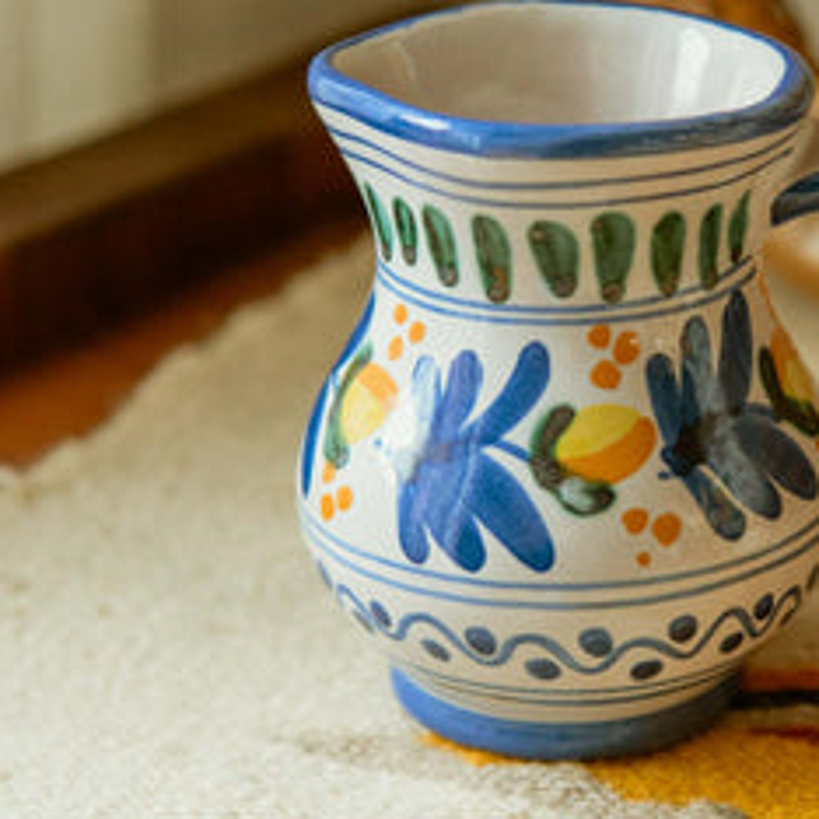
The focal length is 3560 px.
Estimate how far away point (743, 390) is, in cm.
49.9
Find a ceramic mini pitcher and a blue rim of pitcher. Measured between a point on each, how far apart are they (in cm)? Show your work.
Ceramic mini pitcher: pixel (607, 365), depth ≈ 48.8 cm
Blue rim of pitcher: pixel (561, 134), depth ≈ 46.8 cm
Offset across the image ≈ 3.1 cm
Depth offset = 48.8 - 46.8 = 2.0 cm
Straight-line distance = sqrt(offset across the image^2 + depth offset^2) = sqrt(3.1^2 + 2.0^2) = 3.7 cm
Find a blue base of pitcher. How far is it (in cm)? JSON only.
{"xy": [565, 729], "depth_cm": 51.2}
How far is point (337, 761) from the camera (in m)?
0.52
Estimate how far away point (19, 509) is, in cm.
59.6
